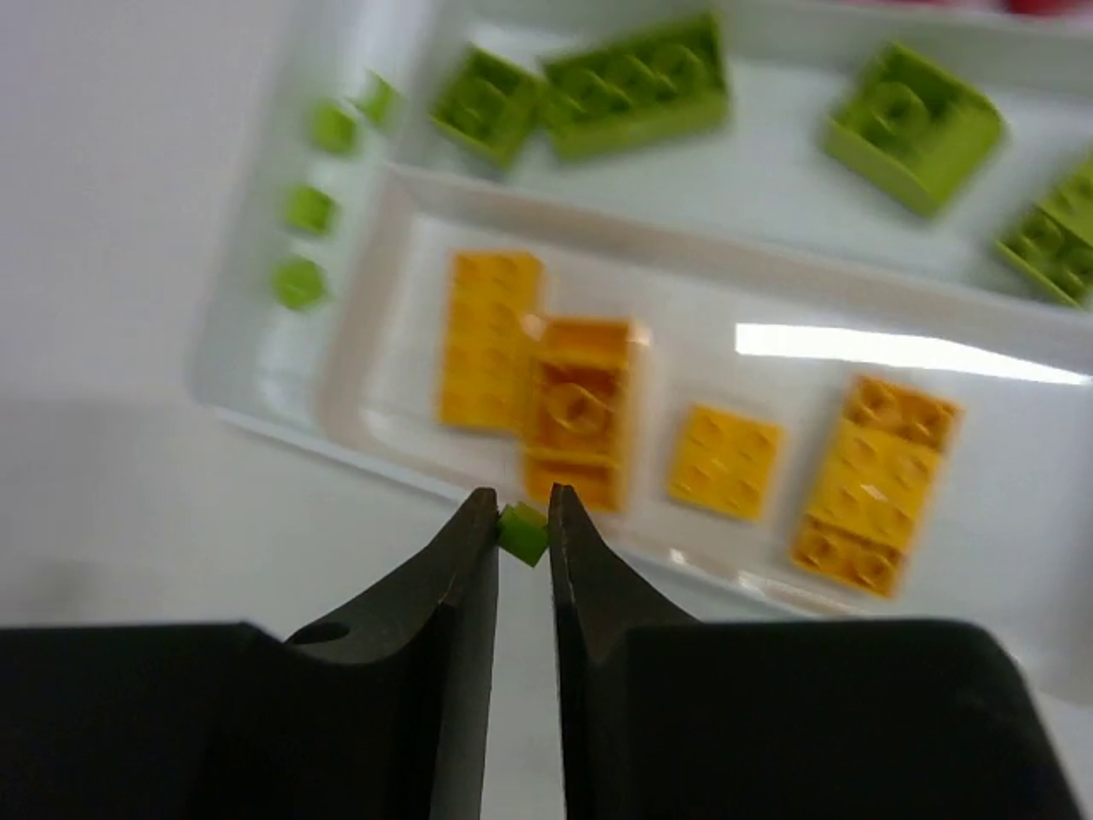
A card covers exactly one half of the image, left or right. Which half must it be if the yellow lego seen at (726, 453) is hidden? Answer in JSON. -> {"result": "right"}
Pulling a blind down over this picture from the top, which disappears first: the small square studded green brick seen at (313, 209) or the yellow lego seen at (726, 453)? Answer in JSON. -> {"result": "the small square studded green brick"}
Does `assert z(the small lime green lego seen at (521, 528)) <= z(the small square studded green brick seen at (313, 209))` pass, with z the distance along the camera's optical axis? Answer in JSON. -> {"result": "yes"}
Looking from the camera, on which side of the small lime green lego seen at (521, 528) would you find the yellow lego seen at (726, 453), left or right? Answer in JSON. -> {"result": "right"}
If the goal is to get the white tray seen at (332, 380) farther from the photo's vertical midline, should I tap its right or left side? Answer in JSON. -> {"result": "right"}
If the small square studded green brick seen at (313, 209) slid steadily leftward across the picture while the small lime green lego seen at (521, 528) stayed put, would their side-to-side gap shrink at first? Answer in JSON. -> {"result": "no"}
